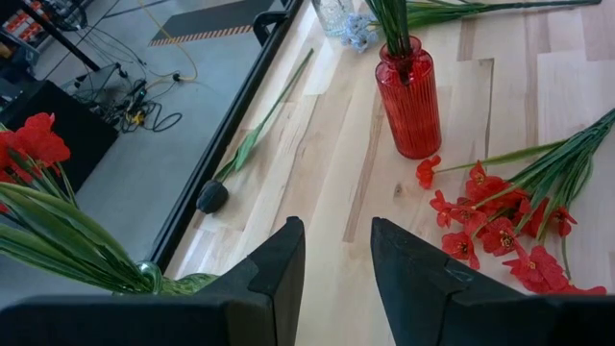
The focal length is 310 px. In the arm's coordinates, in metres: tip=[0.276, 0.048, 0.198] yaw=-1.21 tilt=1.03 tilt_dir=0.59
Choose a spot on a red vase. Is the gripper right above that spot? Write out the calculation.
Red vase: at (408, 96)
Where the gripper would land: (410, 333)
Gap right in the image ≈ 0.043 m
Gap up in the image ≈ 0.173 m
Image right, in the arm's axes = (cos(yaw), sin(yaw)) = (cos(-1.21), sin(-1.21)) = (0.353, -0.936)
Image up, in the arm's axes = (-sin(yaw), cos(yaw)) = (0.936, 0.353)
Move = gap right × image right + gap up × image up = 0.043 × (0.353, -0.936) + 0.173 × (0.936, 0.353) = (0.177, 0.021) m
New position = tip + move = (0.276, 0.048) + (0.177, 0.021) = (0.453, 0.069) m
Distance to move = √(0.177² + 0.021²) = 0.178 m
Lined up (within 0.02 m)? 0.178 ≥ 0.02, so no
